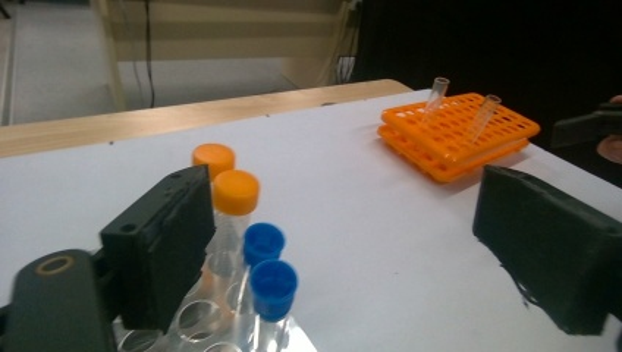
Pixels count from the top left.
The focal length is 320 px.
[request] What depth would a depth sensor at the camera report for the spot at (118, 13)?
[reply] About 1.231m
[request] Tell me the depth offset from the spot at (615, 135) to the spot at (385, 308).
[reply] About -0.043m
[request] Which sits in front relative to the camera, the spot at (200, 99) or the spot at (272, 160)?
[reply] The spot at (272, 160)
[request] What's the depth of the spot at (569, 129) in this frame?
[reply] About 0.296m
